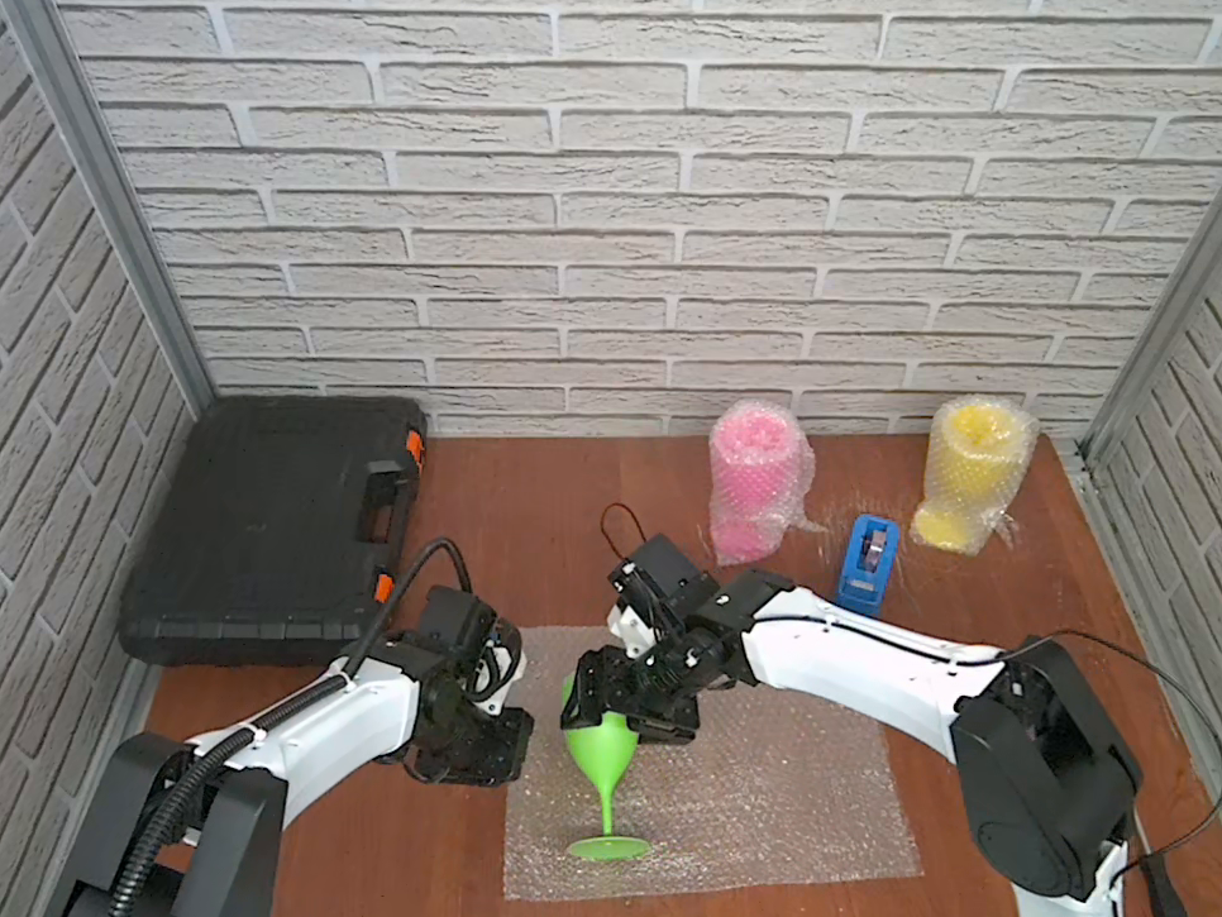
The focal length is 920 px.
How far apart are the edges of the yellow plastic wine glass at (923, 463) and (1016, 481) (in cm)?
9.7
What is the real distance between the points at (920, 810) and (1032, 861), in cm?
41.4
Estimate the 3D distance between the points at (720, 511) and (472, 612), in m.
0.40
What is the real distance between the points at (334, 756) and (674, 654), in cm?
26.2
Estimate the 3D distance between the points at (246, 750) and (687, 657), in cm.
31.7
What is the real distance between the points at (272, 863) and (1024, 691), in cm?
44.7
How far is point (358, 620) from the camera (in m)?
0.96
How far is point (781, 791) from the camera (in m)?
0.92
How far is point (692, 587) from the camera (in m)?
0.75
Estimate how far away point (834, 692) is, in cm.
61.1
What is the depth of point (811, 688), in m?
0.63
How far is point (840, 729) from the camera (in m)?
0.96
